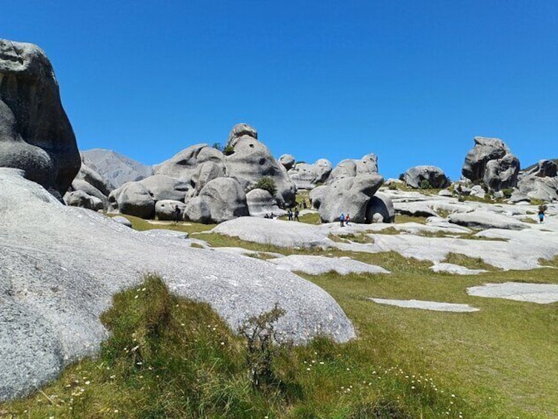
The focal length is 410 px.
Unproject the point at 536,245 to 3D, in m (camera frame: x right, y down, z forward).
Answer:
(31.35, 4.34, 48.62)

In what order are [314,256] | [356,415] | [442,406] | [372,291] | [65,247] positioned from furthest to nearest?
[314,256] → [372,291] → [65,247] → [442,406] → [356,415]

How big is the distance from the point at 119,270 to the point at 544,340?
17.6m

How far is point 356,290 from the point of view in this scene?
89.0ft

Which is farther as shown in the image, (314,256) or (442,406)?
(314,256)

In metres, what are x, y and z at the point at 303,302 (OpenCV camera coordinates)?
(0.91, 3.43, 15.01)

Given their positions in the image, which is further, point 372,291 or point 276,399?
point 372,291

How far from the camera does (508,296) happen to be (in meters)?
26.7

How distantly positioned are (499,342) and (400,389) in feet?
27.6

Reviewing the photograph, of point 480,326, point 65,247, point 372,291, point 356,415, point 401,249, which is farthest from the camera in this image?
point 401,249

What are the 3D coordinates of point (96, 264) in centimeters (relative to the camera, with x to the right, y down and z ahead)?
(-581, 175, 1315)

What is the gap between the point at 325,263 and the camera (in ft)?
105

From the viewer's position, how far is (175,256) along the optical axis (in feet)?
55.1

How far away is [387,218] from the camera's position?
7495 centimetres

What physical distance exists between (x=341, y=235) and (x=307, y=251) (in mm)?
9189

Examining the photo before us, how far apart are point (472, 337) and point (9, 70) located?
3727cm

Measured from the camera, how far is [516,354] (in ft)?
50.3

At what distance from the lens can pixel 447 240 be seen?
48435 millimetres

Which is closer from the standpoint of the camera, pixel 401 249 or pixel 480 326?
pixel 480 326

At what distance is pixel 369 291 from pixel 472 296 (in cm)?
692

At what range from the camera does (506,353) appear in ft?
49.9

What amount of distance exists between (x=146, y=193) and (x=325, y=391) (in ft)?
228

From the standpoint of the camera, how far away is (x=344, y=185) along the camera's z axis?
76.3m
